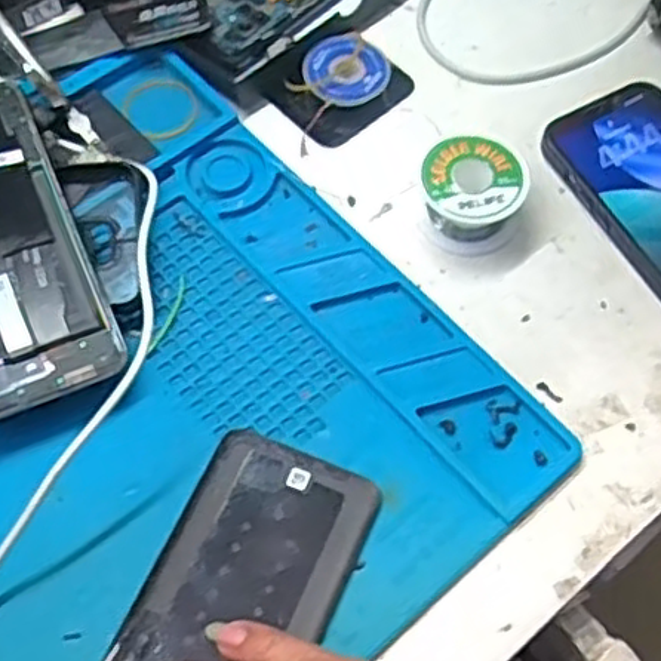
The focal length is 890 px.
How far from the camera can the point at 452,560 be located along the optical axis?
360mm

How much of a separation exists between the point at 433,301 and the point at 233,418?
0.108 meters

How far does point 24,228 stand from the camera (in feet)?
1.343

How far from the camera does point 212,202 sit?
1.464 ft

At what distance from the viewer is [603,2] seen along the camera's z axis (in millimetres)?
522

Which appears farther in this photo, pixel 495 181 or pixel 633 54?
pixel 633 54

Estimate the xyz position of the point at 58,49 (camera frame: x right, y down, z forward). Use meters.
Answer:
(-0.144, -0.149, 0.492)

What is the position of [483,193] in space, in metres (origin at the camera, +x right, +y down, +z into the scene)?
(0.073, -0.065, 0.421)

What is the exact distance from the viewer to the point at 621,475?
37.9 cm

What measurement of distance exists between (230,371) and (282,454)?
0.048 metres

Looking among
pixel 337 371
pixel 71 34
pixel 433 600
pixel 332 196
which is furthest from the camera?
pixel 71 34

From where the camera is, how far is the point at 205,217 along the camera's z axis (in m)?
0.442

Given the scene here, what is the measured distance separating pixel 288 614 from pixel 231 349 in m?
0.125

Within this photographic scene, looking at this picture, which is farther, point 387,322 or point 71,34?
point 71,34

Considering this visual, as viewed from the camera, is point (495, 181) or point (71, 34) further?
point (71, 34)

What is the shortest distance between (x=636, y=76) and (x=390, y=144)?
14.6 centimetres

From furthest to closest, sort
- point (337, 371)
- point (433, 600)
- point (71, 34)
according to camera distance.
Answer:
point (71, 34) → point (337, 371) → point (433, 600)

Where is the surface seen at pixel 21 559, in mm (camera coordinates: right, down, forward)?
(-124, 92, 361)

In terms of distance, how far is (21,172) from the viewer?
16.64 inches

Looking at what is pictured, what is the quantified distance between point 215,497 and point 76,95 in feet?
0.752

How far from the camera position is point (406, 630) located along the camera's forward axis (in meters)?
0.349

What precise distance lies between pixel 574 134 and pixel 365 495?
223 mm

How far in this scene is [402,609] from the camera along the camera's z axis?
1.152 feet
